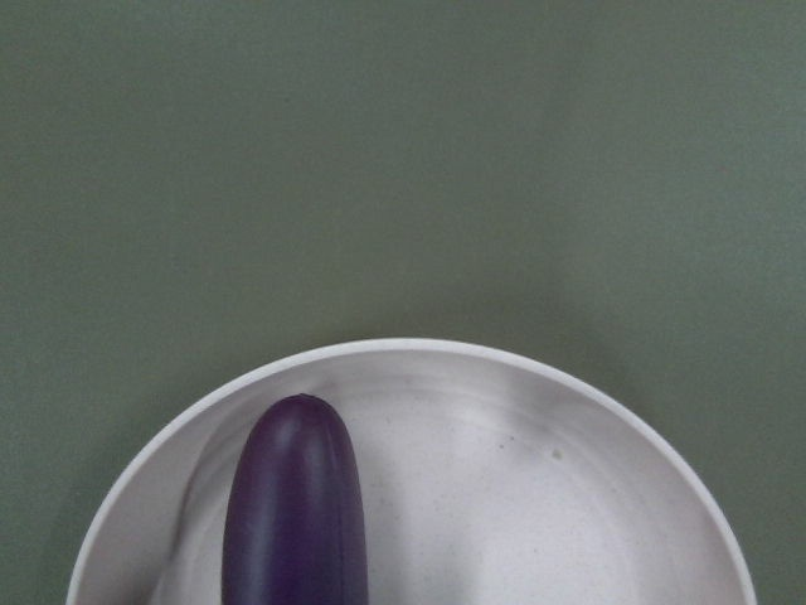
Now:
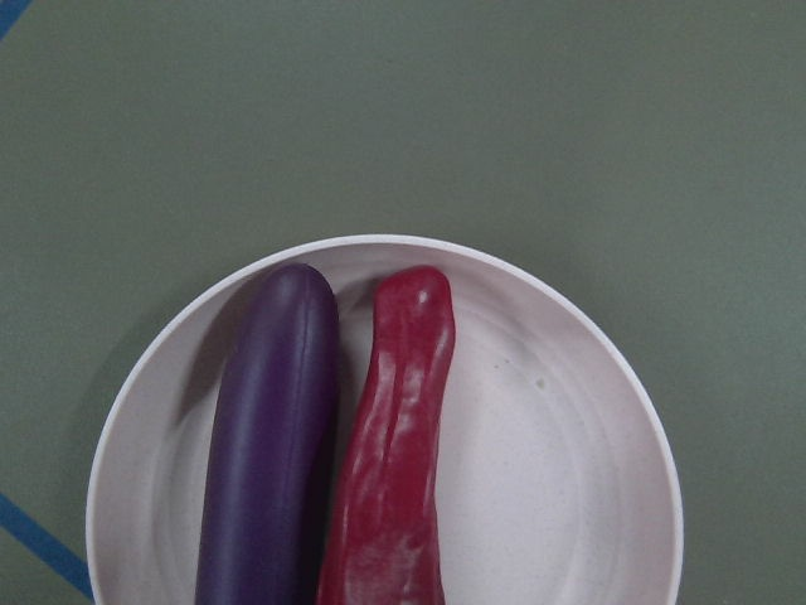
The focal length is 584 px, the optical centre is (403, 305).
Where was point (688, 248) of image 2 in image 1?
[698, 253]
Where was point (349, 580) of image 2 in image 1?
out of view
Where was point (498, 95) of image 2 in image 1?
[429, 115]
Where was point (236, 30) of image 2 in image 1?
[85, 106]
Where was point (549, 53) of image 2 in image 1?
[481, 46]
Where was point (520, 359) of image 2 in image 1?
[527, 433]
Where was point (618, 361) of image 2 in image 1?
[647, 432]
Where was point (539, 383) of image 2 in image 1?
[555, 455]
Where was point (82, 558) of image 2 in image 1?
out of view
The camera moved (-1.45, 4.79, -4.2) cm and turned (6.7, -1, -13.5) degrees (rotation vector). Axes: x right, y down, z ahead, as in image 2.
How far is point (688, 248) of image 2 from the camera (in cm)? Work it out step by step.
In image 1: (698, 253)
Lens distortion: small
Without the rotation = (698, 253) rotated by (-6.7, 1, 13.5) degrees = (708, 393)
Disparity in y = 393 − 248 = 145 px
Pixels from centre = 393 − 305 = 88 px
Depth = (focal length × move down − pixels from centre × move ahead) ÷ disparity = (584 × 4.79 − 88 × (-4.2)) ÷ 145 = (2797.36 − (-369.6)) ÷ 145 = 3166.96 ÷ 145 = 21.8 cm
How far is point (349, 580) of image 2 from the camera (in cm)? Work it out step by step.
In image 1: out of view, so can't triangulate
Estimated depth ≈ 17.0 cm
